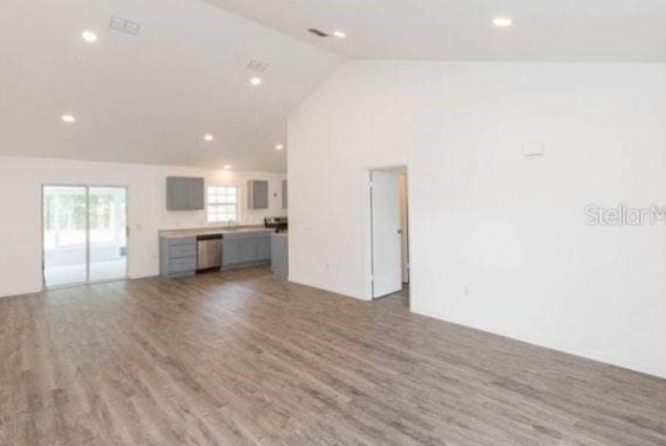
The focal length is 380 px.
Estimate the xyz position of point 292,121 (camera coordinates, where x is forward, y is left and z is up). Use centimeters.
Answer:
(670, 73, 182)

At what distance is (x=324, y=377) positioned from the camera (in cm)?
319

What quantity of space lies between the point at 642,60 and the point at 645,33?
26.9 inches

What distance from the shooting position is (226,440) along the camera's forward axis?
7.68 feet

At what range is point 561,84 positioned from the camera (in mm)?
3643

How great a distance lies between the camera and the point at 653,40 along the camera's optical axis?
272 cm

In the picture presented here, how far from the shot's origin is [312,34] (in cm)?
405

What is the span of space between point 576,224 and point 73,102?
619cm

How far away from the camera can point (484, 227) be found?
14.0 ft

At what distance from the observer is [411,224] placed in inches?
194

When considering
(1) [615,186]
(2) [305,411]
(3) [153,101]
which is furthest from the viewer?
(3) [153,101]

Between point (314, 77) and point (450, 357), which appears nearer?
point (450, 357)

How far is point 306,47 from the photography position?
16.8ft

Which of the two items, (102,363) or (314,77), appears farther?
(314,77)

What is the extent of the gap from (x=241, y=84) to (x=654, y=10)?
4.68 metres

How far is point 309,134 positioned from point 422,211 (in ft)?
8.51

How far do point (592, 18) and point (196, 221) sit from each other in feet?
26.0

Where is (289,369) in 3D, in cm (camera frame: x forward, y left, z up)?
(334, 39, -128)

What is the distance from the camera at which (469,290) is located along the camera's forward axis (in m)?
4.45

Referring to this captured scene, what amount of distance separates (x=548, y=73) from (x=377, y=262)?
10.6 ft

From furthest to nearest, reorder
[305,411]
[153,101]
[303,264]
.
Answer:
[303,264] → [153,101] → [305,411]

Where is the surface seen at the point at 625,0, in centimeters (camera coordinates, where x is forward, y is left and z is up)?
(218, -165, 126)
